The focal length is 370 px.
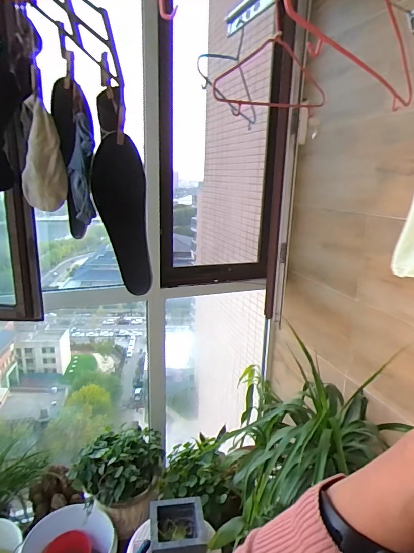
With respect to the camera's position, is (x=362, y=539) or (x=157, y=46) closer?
(x=362, y=539)

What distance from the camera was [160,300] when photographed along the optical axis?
1493 mm

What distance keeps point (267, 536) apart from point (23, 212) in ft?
3.389

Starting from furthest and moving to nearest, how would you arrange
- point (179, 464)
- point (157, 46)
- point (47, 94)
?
point (179, 464) > point (157, 46) > point (47, 94)

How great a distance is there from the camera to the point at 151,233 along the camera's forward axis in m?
1.314

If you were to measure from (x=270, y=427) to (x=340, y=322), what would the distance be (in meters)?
0.439

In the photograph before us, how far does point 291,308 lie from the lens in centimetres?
156.1

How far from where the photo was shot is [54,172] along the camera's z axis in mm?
615

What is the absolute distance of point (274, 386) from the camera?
1.574 meters

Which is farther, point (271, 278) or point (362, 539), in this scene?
point (271, 278)

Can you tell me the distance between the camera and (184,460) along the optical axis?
1.491 meters

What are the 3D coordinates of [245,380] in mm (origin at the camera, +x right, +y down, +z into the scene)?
(167, 455, 1609)

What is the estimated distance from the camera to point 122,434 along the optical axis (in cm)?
139.6

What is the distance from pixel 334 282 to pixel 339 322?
0.479ft

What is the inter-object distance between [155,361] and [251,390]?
43.0 centimetres

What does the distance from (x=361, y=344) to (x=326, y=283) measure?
26.6 cm

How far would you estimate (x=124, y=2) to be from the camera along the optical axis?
1.228m

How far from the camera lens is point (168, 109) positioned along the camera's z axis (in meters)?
1.358

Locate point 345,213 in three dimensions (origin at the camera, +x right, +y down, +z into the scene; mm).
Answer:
(475, -217, 1258)

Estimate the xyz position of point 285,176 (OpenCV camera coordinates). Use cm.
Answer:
(22.7, -29.0, 106.9)

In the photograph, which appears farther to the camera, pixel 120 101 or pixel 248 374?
pixel 248 374

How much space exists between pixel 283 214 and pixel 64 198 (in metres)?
0.668

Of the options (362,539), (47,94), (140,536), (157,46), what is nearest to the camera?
(362,539)
